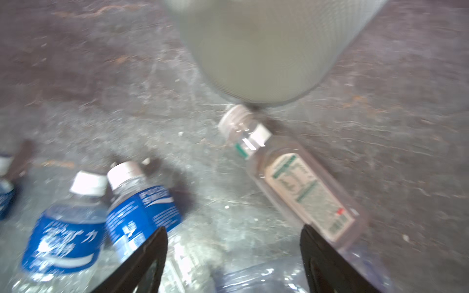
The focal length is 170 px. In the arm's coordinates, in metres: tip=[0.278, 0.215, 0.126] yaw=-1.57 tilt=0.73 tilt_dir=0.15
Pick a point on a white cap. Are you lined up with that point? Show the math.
White cap: at (90, 183)
Spot straight below the gripper: (242, 209)
Gap right in the image ≈ -0.168 m
Gap up in the image ≈ 0.029 m
Image right, in the arm's axes = (cos(yaw), sin(yaw)) = (cos(-1.57), sin(-1.57)) = (0.001, -1.000)
Image up, in the arm's axes = (-sin(yaw), cos(yaw)) = (1.000, 0.001)
Move = gap right × image right + gap up × image up = -0.168 × (0.001, -1.000) + 0.029 × (1.000, 0.001) = (0.029, 0.168) m
Goal = tip + move = (0.278, 0.215) + (0.029, 0.168) = (0.307, 0.383) m
Length of the move = √(0.029² + 0.168²) = 0.170 m
Lined up (within 0.02 m)? 0.170 ≥ 0.02, so no
